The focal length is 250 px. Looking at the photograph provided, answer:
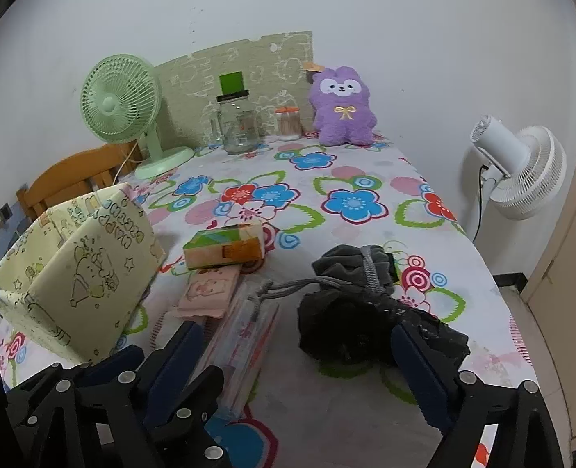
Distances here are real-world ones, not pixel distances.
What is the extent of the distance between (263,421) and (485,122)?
70.7cm

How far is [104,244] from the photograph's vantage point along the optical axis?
0.561 feet

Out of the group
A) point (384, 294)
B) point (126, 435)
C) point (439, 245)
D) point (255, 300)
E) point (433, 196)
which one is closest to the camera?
point (126, 435)

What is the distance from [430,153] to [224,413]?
2.515 feet

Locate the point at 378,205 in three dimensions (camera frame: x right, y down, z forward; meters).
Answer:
(0.111, -0.037, 0.297)

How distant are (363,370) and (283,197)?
0.248 m

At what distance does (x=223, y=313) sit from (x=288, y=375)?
0.202 feet

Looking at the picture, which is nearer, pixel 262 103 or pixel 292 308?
pixel 292 308

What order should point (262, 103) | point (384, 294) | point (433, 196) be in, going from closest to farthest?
point (384, 294), point (433, 196), point (262, 103)

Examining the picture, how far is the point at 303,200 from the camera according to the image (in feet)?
1.069

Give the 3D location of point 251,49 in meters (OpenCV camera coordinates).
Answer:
(-0.095, -0.474, 0.518)

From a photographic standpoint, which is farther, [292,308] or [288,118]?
[288,118]

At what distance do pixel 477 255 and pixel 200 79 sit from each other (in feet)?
2.353

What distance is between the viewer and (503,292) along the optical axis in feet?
2.982

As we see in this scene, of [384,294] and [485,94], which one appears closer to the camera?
[384,294]

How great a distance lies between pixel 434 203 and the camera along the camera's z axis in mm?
290

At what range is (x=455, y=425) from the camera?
39mm

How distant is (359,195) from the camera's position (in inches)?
12.65

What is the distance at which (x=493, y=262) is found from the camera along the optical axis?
857 millimetres

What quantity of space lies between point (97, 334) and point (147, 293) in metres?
0.077

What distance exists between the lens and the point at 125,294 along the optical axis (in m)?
0.191

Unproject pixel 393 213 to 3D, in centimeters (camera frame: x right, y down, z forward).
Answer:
(12.3, -2.5, 27.8)

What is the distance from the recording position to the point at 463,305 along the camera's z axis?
163mm
